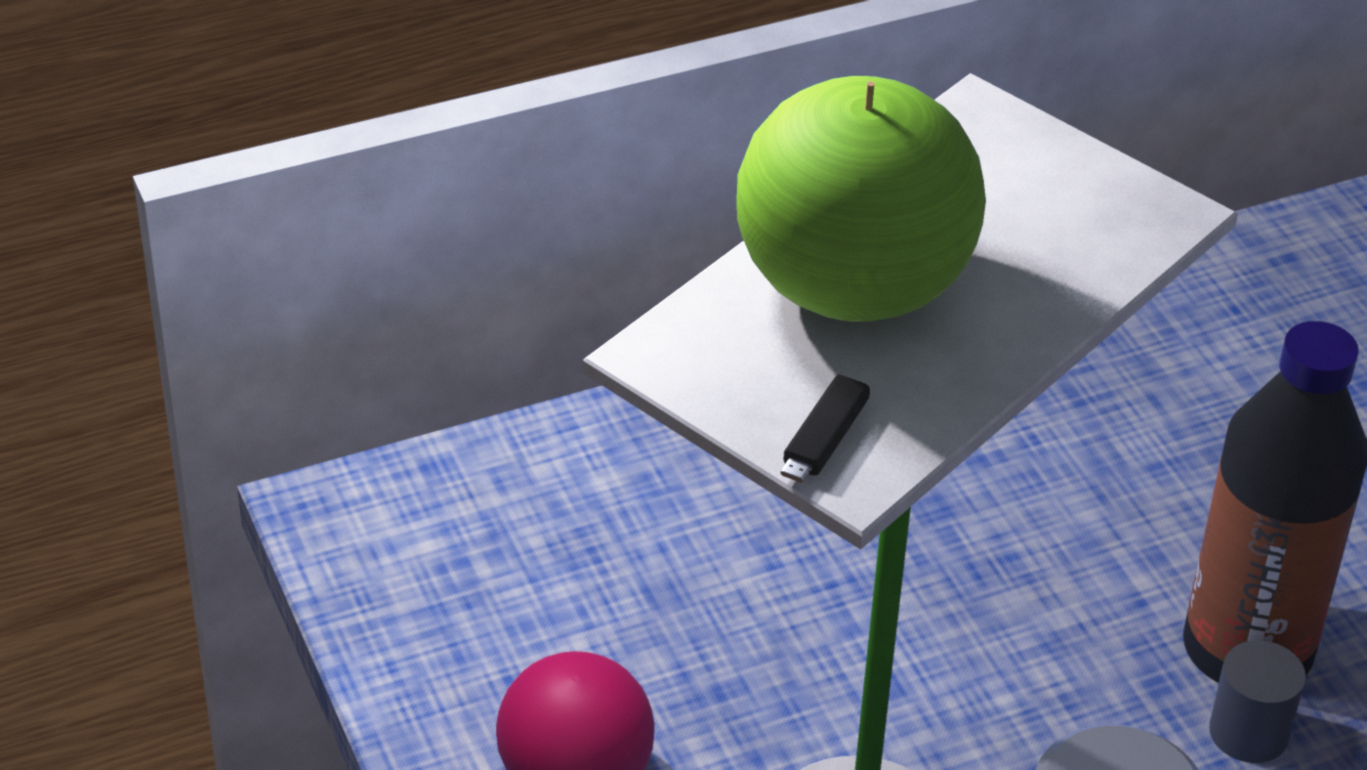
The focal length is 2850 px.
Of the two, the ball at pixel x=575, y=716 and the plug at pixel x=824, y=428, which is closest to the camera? plug
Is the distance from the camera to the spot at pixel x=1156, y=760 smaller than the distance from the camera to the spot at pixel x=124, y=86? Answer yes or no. Yes.
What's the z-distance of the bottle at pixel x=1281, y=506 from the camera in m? 1.186
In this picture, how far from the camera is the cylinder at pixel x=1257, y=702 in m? 1.211
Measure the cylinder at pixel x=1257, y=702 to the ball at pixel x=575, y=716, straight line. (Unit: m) 0.291
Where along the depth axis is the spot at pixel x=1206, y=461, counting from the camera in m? 1.371
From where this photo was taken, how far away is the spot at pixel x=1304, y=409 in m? 1.168
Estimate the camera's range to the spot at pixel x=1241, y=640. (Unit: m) 1.246
